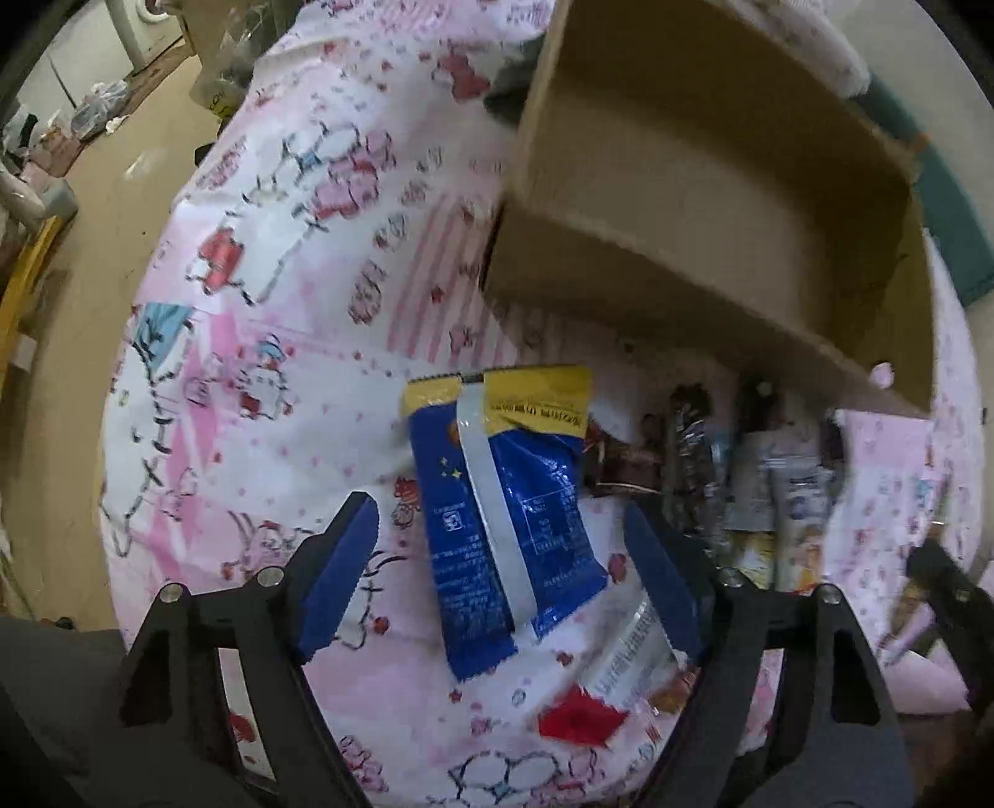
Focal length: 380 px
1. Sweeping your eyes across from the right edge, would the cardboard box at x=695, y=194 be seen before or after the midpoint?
before
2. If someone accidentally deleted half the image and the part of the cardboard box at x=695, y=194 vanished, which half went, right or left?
right
